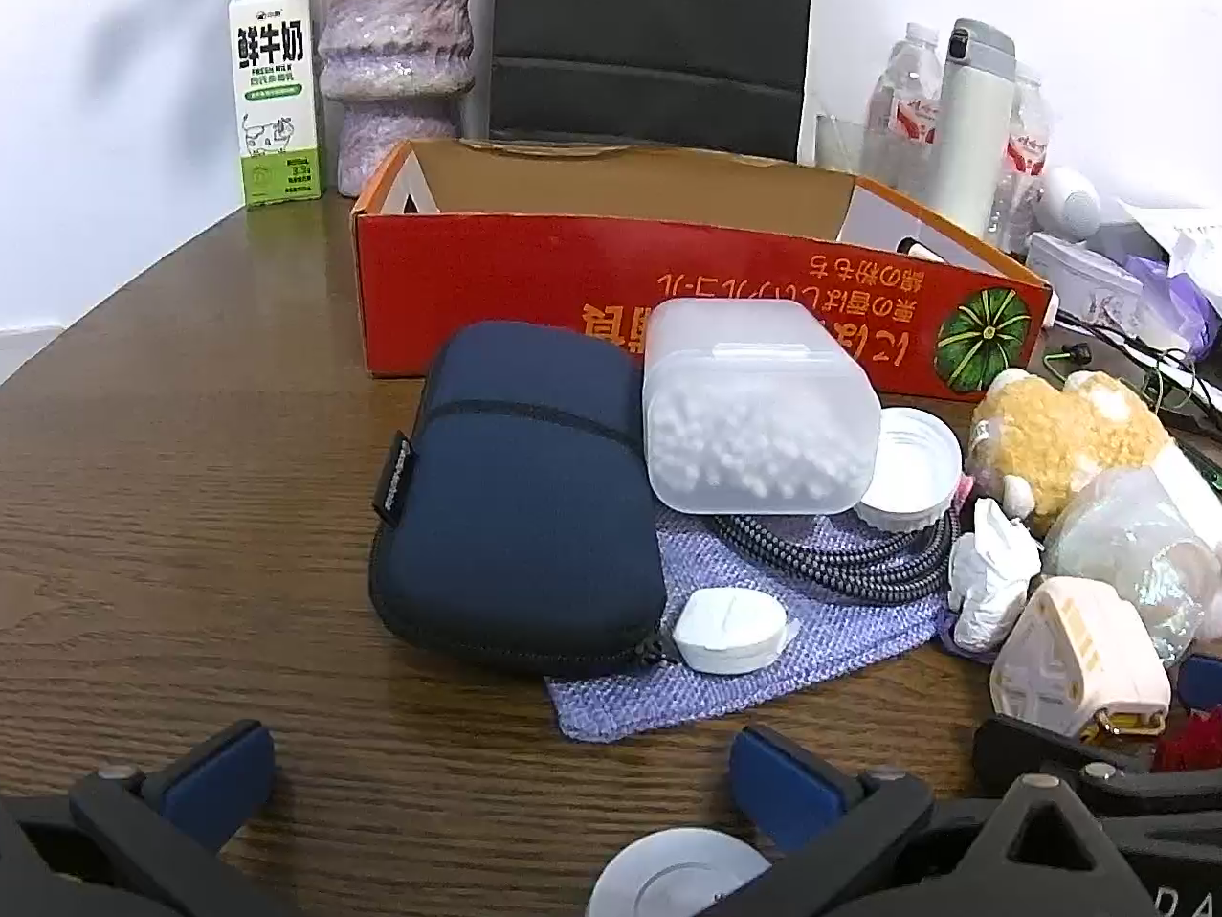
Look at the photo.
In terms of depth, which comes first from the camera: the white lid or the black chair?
The white lid is nearer the lens.

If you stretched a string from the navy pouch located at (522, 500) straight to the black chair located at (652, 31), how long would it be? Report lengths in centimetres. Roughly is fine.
Around 49 centimeters, point to point.

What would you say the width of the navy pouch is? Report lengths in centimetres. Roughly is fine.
Maybe 7 centimeters.

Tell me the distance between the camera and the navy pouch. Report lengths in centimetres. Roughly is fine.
It's 17 centimeters away.

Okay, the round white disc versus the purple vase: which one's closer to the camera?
Closer: the round white disc

